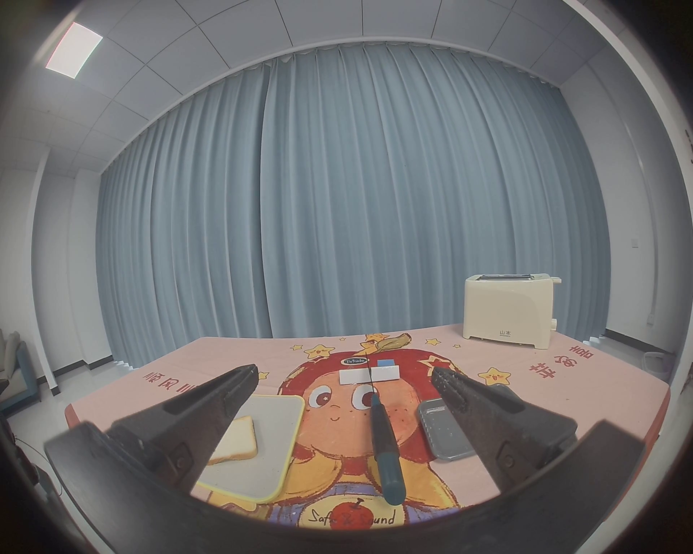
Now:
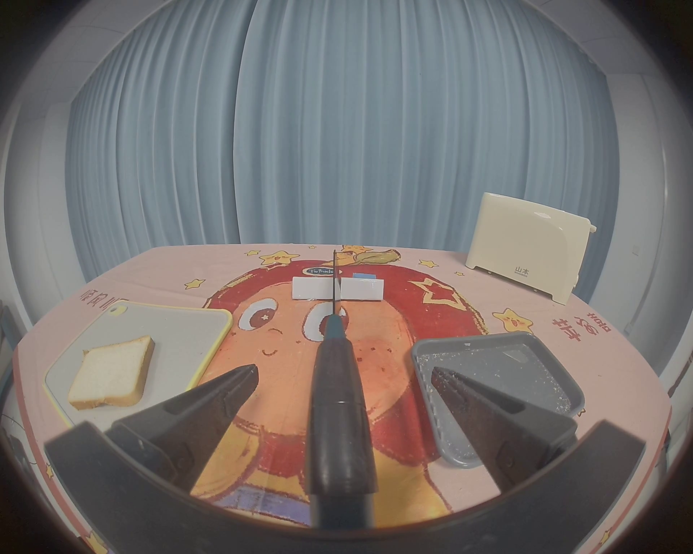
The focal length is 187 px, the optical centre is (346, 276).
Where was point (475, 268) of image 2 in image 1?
[470, 338]
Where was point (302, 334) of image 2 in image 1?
[352, 406]
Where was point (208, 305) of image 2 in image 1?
[281, 392]
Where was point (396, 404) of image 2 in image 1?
[411, 436]
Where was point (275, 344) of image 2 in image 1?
[337, 414]
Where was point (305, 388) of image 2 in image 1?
[361, 434]
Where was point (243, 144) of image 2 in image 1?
[270, 245]
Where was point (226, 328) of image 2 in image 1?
[302, 407]
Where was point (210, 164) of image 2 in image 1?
[242, 262]
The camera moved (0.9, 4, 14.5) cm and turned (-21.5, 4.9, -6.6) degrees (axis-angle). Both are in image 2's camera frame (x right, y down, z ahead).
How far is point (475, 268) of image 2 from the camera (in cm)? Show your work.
In image 1: (470, 338)
Lens distortion: too large to triangulate
Estimated depth ≈ 34.4 cm
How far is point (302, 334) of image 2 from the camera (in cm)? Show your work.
In image 1: (352, 406)
Lens distortion: too large to triangulate
Estimated depth ≈ 17.7 cm
